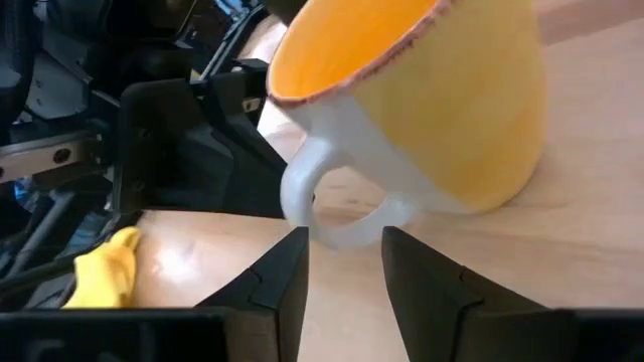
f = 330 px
how much sideways and how much vertical for the gripper to target the handle
In centimetres, please. Count left and up as positive.
=> 1.0, 2.7
Please state the horizontal and vertical adjustment that aligns the gripper's axis with the cup at pixel column 406, row 79. In centimetres, please. Use signs: + is left and up.
=> -1.0, 5.2
Give the along-axis distance from the fingertip plane to the yellow cloth at pixel column 106, row 266. In centimetres, please.
=> 23.1
left/right + up/down from the gripper's centerline to the yellow cloth at pixel column 106, row 266
In centimetres, please. Use signs: + is left and up.
=> 26.7, -17.4
